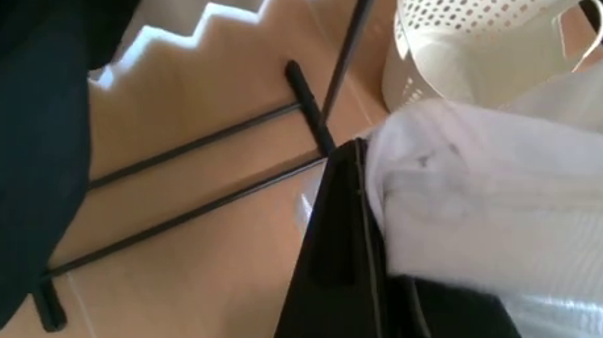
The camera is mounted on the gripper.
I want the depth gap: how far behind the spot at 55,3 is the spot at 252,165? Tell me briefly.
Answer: That's about 77.2 cm.
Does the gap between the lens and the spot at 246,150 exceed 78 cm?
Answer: yes
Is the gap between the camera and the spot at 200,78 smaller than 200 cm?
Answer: yes
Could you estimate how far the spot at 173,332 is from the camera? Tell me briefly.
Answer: About 101.2 cm.
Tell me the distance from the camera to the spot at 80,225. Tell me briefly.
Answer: The camera is 105.0 cm from the spot at 80,225.
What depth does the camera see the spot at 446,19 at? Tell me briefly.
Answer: It's about 110.9 cm away.
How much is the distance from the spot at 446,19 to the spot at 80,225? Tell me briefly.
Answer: roughly 104.6 cm
